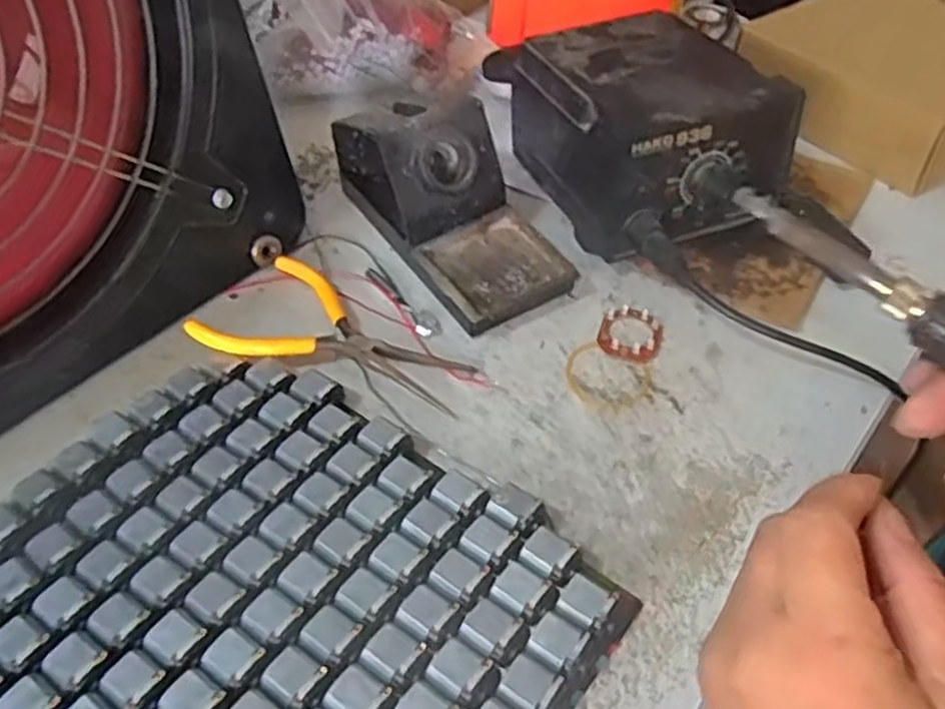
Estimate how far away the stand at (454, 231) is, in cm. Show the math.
Opposite edges: (380, 111), (502, 324)
Real size across the view ≈ 14.1 cm
Size in the image = √((502 − 380)² + (324 − 111)²) = 245 px
Focal length ≈ 790 px
Distance from the camera = focal length × real size ÷ size in the image = 790 × 14.1 ÷ 245 = 45.5 cm
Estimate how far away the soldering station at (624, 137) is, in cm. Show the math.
Opposite edges: (524, 168), (804, 91)
Real size across the view ≈ 17.4 cm
Size in the image = √((804 − 524)² + (168 − 91)²) = 290 px
Distance from the camera = focal length × real size ÷ size in the image = 790 × 17.4 ÷ 290 = 47.4 cm
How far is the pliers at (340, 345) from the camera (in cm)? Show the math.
Opposite edges: (185, 334), (445, 406)
Real size across the view ≈ 14.0 cm
Size in the image = √((445 − 185)² + (406 − 334)²) = 270 px
Distance from the camera = focal length × real size ÷ size in the image = 790 × 14.0 ÷ 270 = 41.0 cm
